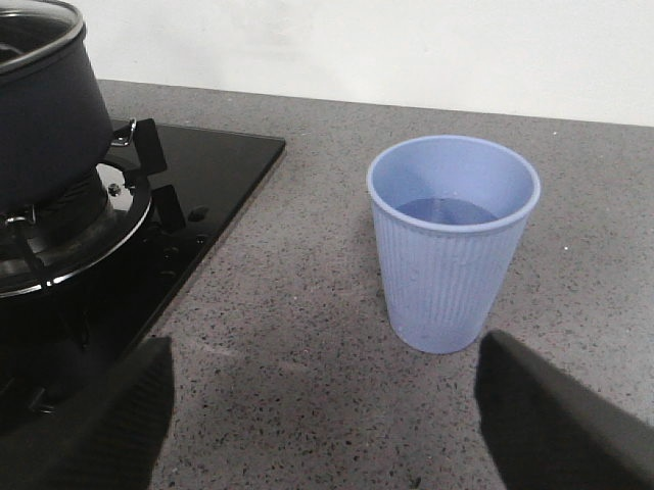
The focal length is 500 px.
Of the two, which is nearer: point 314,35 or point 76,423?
point 76,423

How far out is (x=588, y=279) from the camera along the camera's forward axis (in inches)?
13.14

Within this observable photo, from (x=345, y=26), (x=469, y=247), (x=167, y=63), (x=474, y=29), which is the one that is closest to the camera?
(x=469, y=247)

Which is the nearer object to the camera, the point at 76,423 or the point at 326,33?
the point at 76,423

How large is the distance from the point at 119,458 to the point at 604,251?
351mm

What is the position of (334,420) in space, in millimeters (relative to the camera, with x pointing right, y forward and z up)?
(2, 266, -98)

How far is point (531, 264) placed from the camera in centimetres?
34.6

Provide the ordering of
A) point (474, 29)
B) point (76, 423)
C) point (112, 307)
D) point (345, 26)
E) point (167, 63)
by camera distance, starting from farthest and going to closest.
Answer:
point (167, 63) → point (345, 26) → point (474, 29) → point (112, 307) → point (76, 423)

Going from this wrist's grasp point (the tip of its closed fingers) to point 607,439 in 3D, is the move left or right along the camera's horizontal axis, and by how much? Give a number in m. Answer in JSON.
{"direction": "right", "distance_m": 0.039}

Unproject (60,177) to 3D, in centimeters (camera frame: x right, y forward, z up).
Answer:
(-17.4, 32.5, 3.7)

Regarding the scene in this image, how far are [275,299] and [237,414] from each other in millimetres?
84

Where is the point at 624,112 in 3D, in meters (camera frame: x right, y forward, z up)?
(0.279, 0.479, 0.115)

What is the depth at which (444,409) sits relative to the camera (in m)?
0.267

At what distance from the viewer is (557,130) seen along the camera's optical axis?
1.569ft

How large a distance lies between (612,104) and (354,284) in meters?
0.325

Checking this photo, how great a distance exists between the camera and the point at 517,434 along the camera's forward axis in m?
0.095

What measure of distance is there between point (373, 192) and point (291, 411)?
12.7 centimetres

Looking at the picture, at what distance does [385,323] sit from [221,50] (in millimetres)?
396

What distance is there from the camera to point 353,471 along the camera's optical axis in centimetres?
24.5

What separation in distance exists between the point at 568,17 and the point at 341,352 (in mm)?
357

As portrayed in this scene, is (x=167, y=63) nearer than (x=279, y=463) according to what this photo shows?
No

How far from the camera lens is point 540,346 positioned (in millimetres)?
294

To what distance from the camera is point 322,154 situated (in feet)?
1.556

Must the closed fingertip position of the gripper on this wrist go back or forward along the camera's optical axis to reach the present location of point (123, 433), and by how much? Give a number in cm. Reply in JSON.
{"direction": "back", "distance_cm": 3.0}

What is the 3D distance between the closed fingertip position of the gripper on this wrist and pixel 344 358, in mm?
183

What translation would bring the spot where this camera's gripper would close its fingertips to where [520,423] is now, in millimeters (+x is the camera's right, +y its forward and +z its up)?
(35, -23, -3)

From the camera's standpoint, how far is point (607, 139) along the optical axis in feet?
1.512
